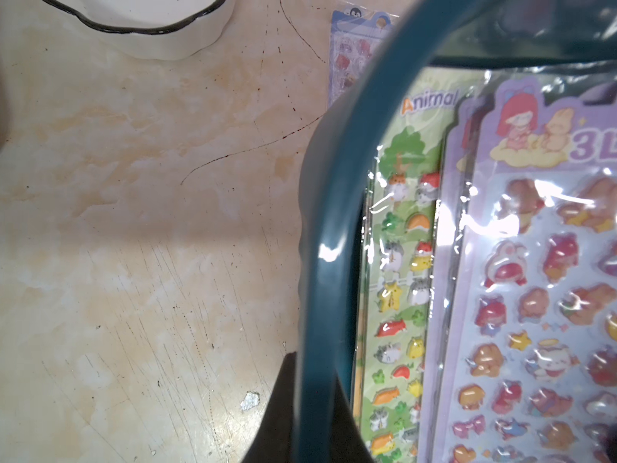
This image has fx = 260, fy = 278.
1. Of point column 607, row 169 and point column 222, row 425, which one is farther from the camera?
point column 222, row 425
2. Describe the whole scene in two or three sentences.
A teal container with a thick, glossy rim holds several plastic-wrapped sheets of puffy stickers. It sits on a beige, marbled surface with dark cracks and scratches. Part of a white dish with a dark wavy edge shows at the top left, and dark gripper fingers show at the bottom.
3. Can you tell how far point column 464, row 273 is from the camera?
4 inches
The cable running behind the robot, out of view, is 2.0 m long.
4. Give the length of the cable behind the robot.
2.0 m
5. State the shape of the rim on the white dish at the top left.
The rim is curved and wavy.
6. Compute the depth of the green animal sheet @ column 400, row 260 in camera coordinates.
4 inches
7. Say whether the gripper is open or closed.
It isn't clear, because the rim hides the space between the dark fingers.
